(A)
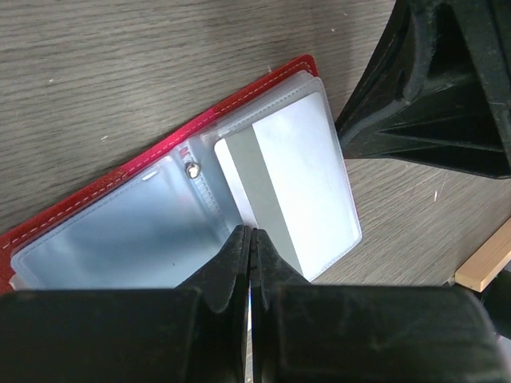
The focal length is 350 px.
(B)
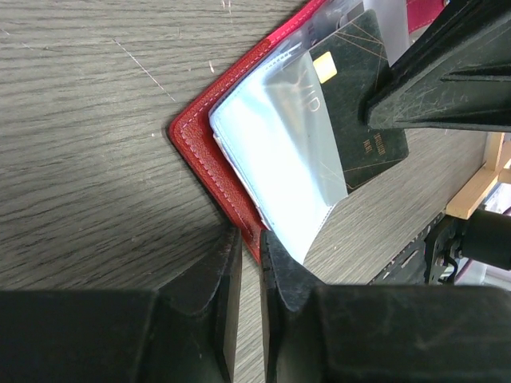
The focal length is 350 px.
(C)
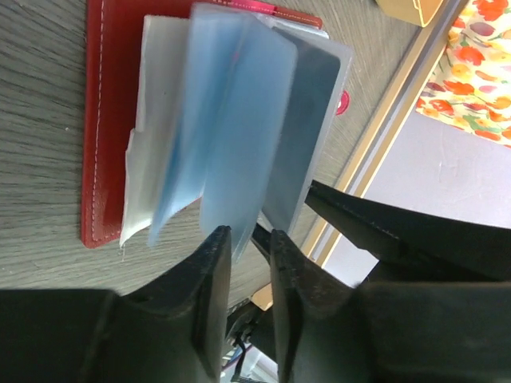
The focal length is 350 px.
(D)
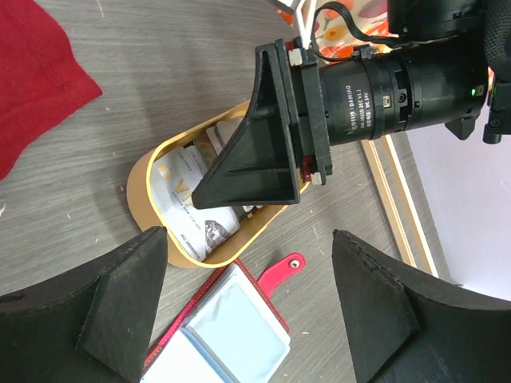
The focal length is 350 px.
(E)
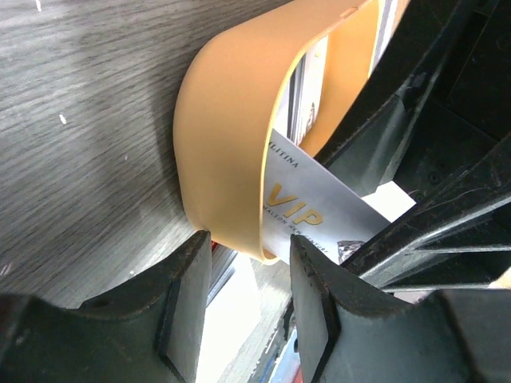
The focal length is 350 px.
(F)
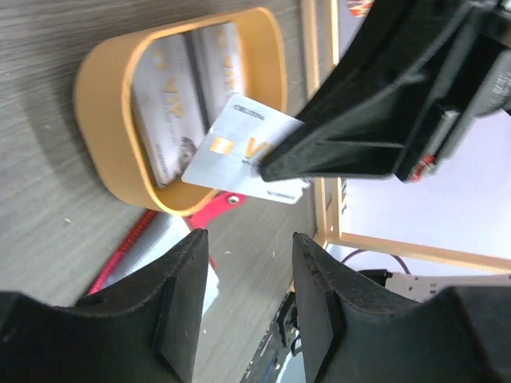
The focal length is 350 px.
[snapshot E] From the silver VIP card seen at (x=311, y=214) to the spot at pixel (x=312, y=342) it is 0.058 metres.
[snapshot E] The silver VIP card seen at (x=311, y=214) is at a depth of 0.136 metres.
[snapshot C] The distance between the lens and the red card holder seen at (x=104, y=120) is 0.121 metres.
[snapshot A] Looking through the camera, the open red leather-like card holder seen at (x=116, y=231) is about 0.124 metres away.
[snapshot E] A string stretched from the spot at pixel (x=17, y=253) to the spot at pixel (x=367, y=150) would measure 0.129 metres.
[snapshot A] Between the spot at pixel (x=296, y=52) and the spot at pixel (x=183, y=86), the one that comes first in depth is the spot at pixel (x=183, y=86).
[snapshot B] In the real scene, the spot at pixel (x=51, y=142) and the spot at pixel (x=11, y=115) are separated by 0.011 metres, point to point.
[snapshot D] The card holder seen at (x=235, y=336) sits 0.279 metres from the camera.
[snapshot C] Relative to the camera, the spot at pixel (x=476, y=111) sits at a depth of 0.539 metres.
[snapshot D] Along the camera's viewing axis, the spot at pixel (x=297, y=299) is 0.367 metres out.
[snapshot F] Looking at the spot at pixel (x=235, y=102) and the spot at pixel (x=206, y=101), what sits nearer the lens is the spot at pixel (x=235, y=102).
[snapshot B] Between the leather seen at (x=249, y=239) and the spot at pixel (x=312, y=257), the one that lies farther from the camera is the spot at pixel (x=312, y=257).
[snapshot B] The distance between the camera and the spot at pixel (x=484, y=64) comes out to 0.143 metres.
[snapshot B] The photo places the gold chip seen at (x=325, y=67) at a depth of 0.146 metres.
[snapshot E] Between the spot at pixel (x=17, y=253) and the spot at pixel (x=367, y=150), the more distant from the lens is the spot at pixel (x=367, y=150).
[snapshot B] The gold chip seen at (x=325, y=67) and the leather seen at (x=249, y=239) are 0.080 metres apart.
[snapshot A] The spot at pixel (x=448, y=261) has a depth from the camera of 0.307 metres.
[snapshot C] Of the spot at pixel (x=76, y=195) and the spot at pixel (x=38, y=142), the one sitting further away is the spot at pixel (x=76, y=195).
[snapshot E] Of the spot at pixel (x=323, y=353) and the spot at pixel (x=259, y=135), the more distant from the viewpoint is the spot at pixel (x=259, y=135).
